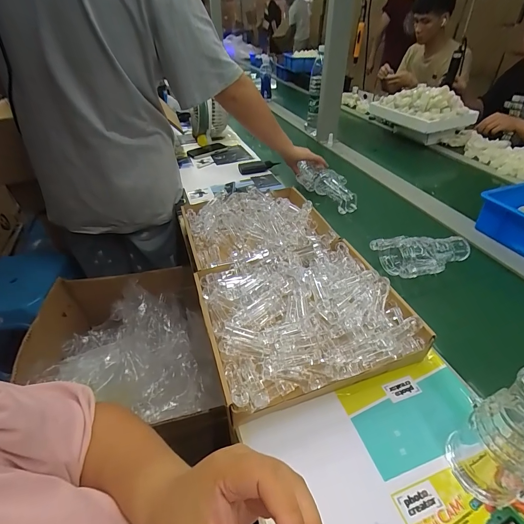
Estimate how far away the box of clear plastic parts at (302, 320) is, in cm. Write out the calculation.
Edges: (225, 401), (430, 329)
Actual size ≈ 36.4 cm
Size in pixels = √((430 − 225)² + (401 − 329)²) = 217 px
Focal length ≈ 310 px
Depth = focal length × actual size / size in pixels = 310 × 36.4 / 217 = 52.0 cm
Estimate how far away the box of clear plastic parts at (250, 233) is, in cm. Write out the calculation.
Edges: (195, 261), (334, 233)
Actual size ≈ 32.4 cm
Size in pixels = √((334 − 195)² + (261 − 233)²) = 142 px
Depth = focal length × actual size / size in pixels = 310 × 32.4 / 142 = 70.7 cm
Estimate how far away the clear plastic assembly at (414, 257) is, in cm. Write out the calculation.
Edges: (370, 249), (470, 249)
Actual size ≈ 20.9 cm
Size in pixels = 470 − 370 = 100 px
Depth = focal length × actual size / size in pixels = 310 × 20.9 / 100 = 64.8 cm
